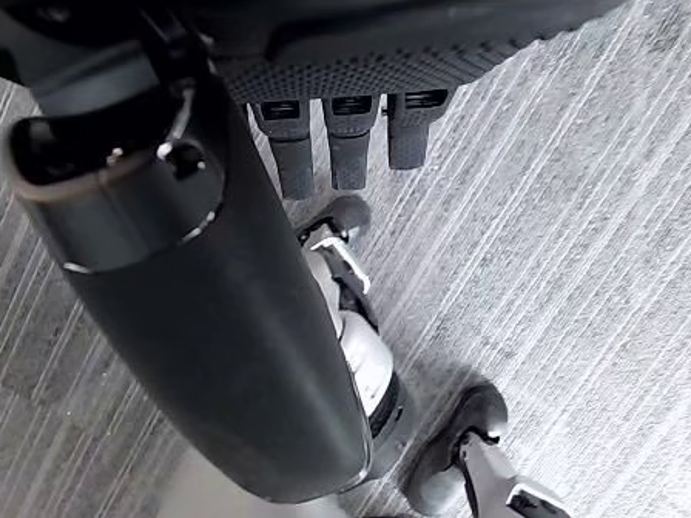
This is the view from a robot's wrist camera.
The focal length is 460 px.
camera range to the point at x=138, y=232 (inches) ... 2.3
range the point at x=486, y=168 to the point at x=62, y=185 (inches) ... 21.9
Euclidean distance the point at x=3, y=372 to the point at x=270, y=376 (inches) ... 28.5
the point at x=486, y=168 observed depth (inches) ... 22.3
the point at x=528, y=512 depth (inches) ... 17.0
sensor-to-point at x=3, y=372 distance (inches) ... 24.0
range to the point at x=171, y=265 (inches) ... 2.5
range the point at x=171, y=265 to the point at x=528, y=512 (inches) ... 18.5
